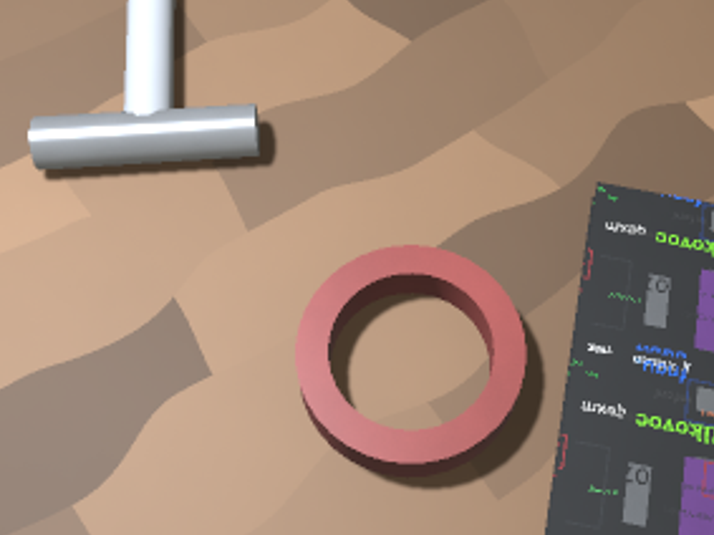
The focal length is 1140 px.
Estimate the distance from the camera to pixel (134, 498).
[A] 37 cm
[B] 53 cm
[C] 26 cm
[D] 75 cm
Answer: B
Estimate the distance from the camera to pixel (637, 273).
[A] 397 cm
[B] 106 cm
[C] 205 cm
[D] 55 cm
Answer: D
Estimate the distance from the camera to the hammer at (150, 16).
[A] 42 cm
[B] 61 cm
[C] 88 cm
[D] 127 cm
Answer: B
